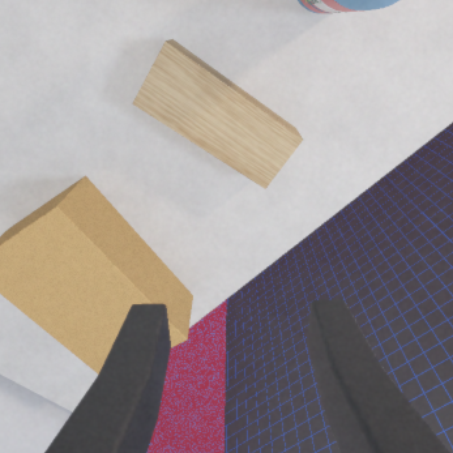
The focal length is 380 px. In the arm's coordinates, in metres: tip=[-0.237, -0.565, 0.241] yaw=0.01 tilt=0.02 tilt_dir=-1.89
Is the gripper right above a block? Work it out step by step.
Block: at (217, 114)
Spot straight below the gripper: (233, 116)
Error right in the image ≈ -0.014 m
Error up in the image ≈ 0.002 m
Image right, in the arm's axes = (cos(yaw), sin(yaw)) = (cos(0.01), sin(0.01)) = (1.000, 0.010)
Image up, in the arm's axes = (-sin(yaw), cos(yaw)) = (-0.010, 1.000)
Move = error right * image right + error up * image up = -0.014 * (1.000, 0.010) + 0.002 * (-0.010, 1.000) = (-0.014, 0.002) m
Target = tip + move = (-0.237, -0.565) + (-0.014, 0.002) = (-0.251, -0.563) m
Distance to move = sqrt((-0.014)^2 + 0.002^2) = 0.014 m
Lined up (within 0.02 m)? 0.014 < 0.02, so yes
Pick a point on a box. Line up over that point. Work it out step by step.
Box: at (82, 273)
Spot straight below the gripper: (233, 116)
Error right in the image ≈ -0.149 m
Error up in the image ≈ -0.145 m
Image right, in the arm's axes = (cos(yaw), sin(yaw)) = (cos(0.01), sin(0.01)) = (1.000, 0.010)
Image up, in the arm's axes = (-sin(yaw), cos(yaw)) = (-0.010, 1.000)
Move = error right * image right + error up * image up = -0.149 * (1.000, 0.010) + (-0.145) * (-0.010, 1.000) = (-0.148, -0.146) m
Target = tip + move = (-0.237, -0.565) + (-0.148, -0.146) = (-0.385, -0.711) m
Distance to move = sqrt((-0.148)^2 + (-0.146)^2) = 0.208 m
Lined up before moving (within 0.02 m)? 0.208 >= 0.02, so no
